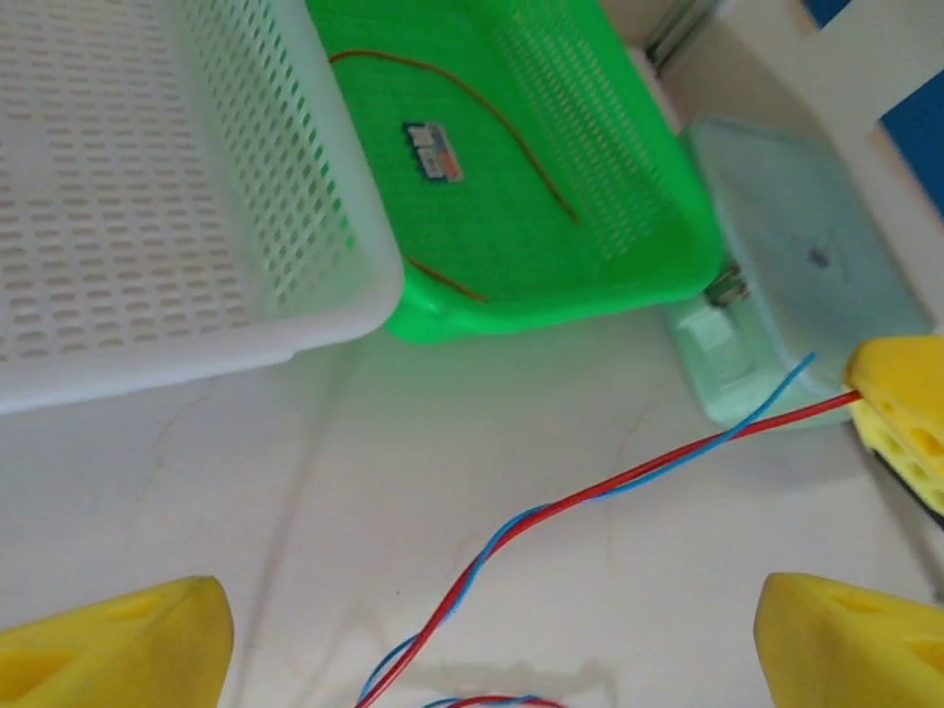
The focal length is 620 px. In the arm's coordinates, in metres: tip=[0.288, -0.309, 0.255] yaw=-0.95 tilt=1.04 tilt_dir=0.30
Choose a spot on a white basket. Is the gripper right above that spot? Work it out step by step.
White basket: pixel (183, 221)
Spot straight below the gripper: (248, 681)
Gap right in the image ≈ -0.078 m
Gap up in the image ≈ 0.233 m
Image right, in the arm's axes = (cos(yaw), sin(yaw)) = (cos(-0.95), sin(-0.95)) = (0.582, -0.813)
Image up, in the arm's axes = (-sin(yaw), cos(yaw)) = (0.813, 0.582)
Move = gap right × image right + gap up × image up = -0.078 × (0.582, -0.813) + 0.233 × (0.813, 0.582) = (0.144, 0.199) m
Goal = tip + move = (0.288, -0.309) + (0.144, 0.199) = (0.432, -0.110) m
Distance to move = √(0.144² + 0.199²) = 0.246 m
Lined up (within 0.02 m)? 0.246 ≥ 0.02, so no
